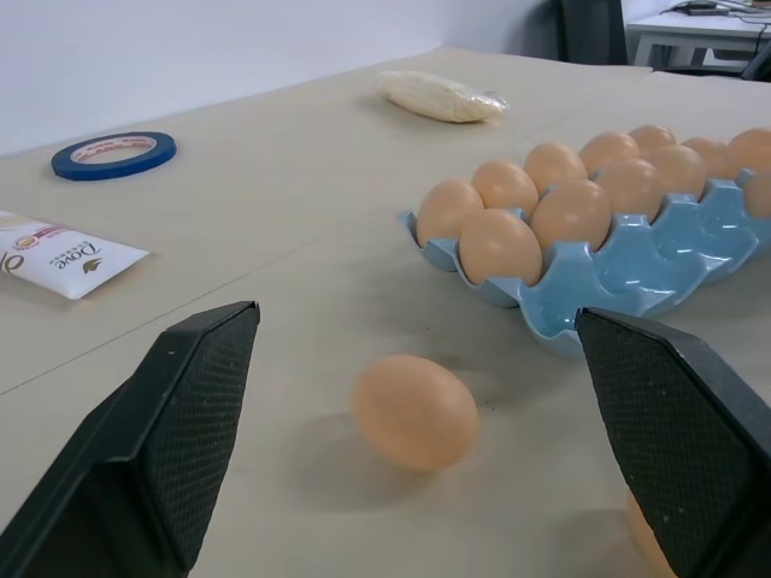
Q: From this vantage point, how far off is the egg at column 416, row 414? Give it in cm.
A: Roughly 15.8 cm.
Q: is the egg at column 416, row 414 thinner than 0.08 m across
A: yes
